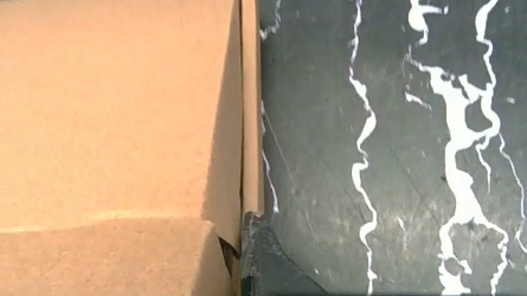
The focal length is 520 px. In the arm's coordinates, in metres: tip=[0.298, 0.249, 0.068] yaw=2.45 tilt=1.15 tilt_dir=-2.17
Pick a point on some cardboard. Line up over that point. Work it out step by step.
Cardboard: at (5, 167)
Spot straight below the gripper: (271, 247)
Error right in the image ≈ -0.065 m
Error up in the image ≈ 0.017 m
Image right, in the arm's axes = (cos(yaw), sin(yaw)) = (cos(2.45), sin(2.45)) = (-0.770, 0.638)
Image up, in the arm's axes = (-sin(yaw), cos(yaw)) = (-0.638, -0.770)
Move = error right × image right + error up × image up = -0.065 × (-0.770, 0.638) + 0.017 × (-0.638, -0.770) = (0.039, -0.055) m
Goal = tip + move = (0.298, 0.249) + (0.039, -0.055) = (0.337, 0.194) m
Distance to move = √(0.039² + (-0.055)²) = 0.067 m
Lined up already (within 0.02 m)? 0.067 ≥ 0.02, so no
